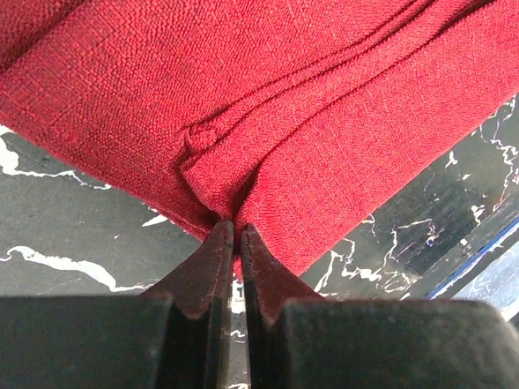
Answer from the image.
<question>What is the forward (approach-axis) distance from the jaw tips to the red cloth at pixel [255, 91]? (in centimeters)</question>
<answer>2.6 cm from the fingertips.</answer>
<question>The gripper needs to line up with the red cloth at pixel [255, 91]; what side-to-side move does that take? (in centimeters)</question>
<answer>It comes to 0.7 cm right.</answer>
